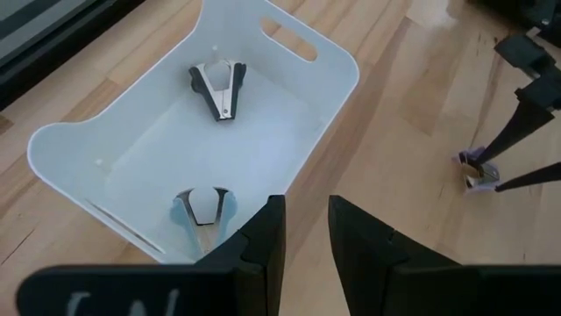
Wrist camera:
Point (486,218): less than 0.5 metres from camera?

Yes

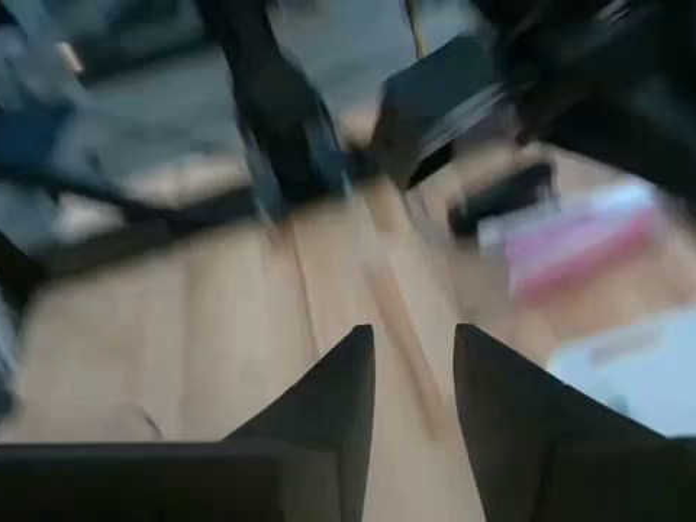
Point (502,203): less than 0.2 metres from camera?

No

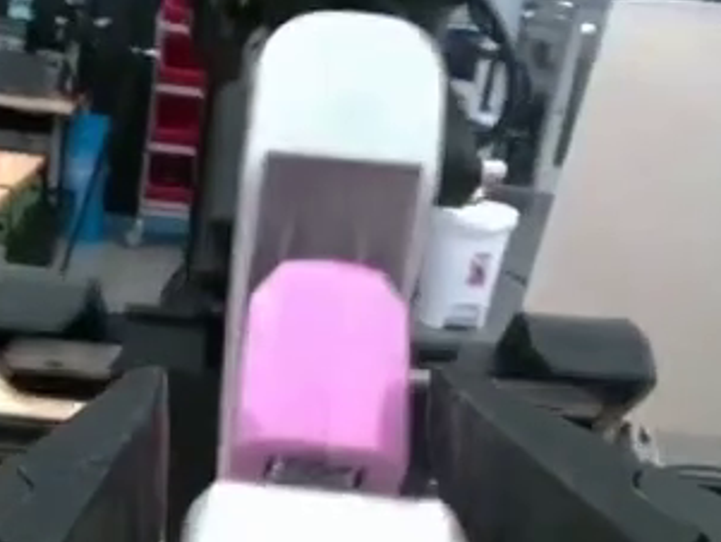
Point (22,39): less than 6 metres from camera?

Yes

